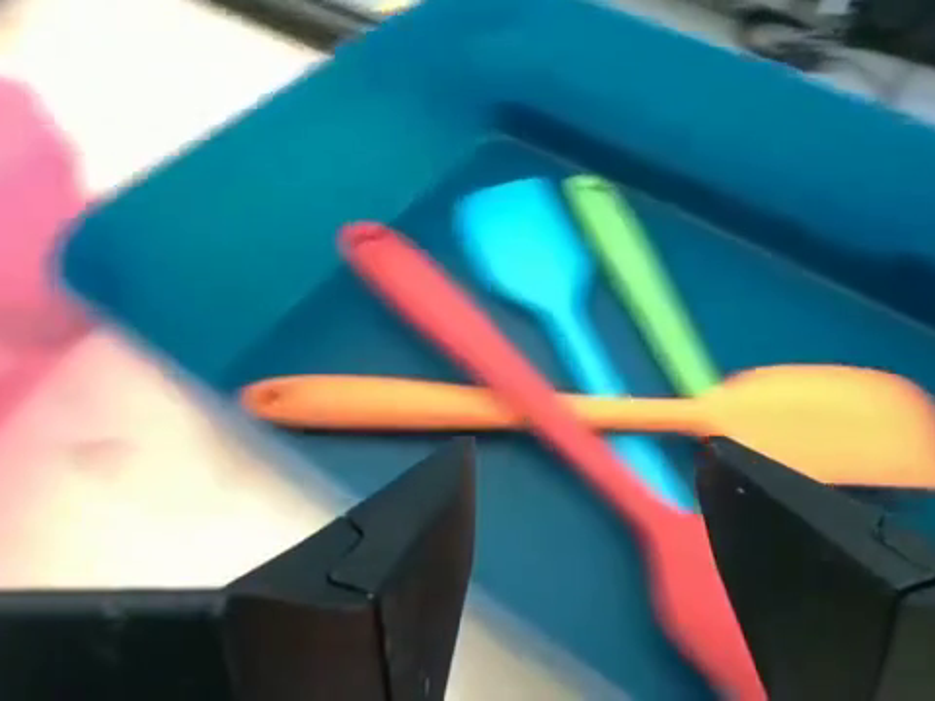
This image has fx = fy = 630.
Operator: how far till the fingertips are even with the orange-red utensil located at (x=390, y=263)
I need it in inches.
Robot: 4.6 inches or so.
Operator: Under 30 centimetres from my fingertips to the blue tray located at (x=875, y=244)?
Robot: yep
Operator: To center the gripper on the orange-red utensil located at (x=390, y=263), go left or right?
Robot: My answer: left.
